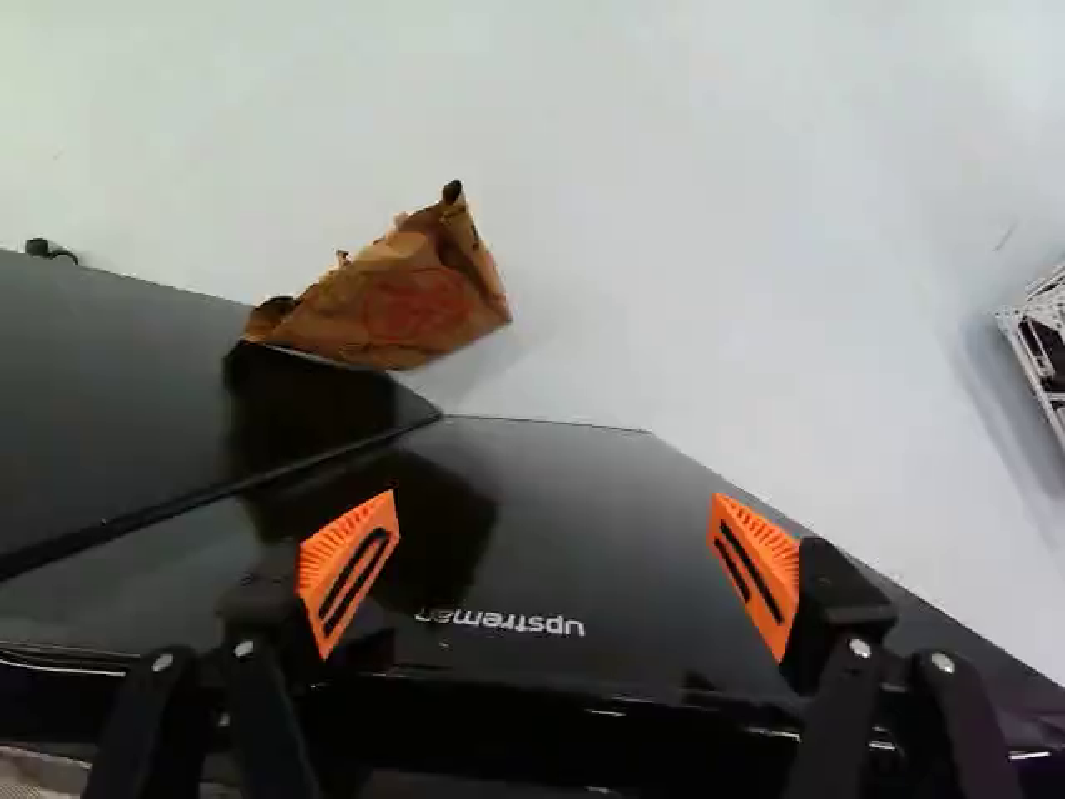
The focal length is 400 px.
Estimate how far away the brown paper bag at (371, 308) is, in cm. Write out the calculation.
Physical span: about 34.8 cm
Opposite edges: (295, 349), (486, 248)
Span in the image = sqrt((486 - 295)^2 + (349 - 248)^2) = 216 px
Distance from the camera = focal length * physical span / span in the image = 400 * 34.8 / 216 = 64.4 cm
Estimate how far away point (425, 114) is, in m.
0.870
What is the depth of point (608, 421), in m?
0.920
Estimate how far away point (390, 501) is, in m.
0.181
